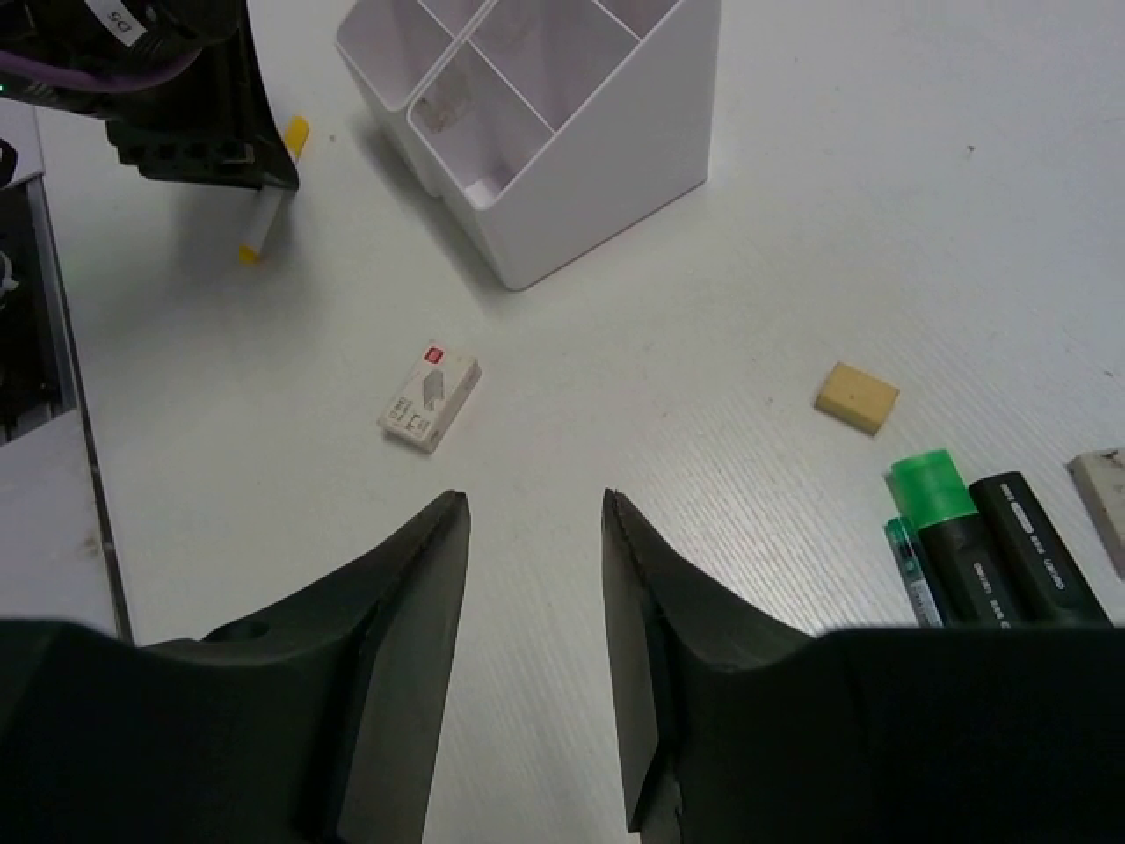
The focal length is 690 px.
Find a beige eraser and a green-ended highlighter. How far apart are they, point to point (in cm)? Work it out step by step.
Beige eraser: pixel (856, 398), depth ≈ 32.8 cm
Green-ended highlighter: pixel (951, 526), depth ≈ 29.3 cm
Difference in the image plane ≈ 6.2 cm
Depth difference = 32.8 - 29.3 = 3.5 cm
Straight-line distance = √(difference in the image plane² + depth difference²) = √(6.2² + 3.5²) = 7.1 cm
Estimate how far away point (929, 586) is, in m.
0.29
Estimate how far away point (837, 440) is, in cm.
33.4
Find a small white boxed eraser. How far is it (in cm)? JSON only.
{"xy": [429, 398], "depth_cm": 36.1}
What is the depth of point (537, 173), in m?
0.33
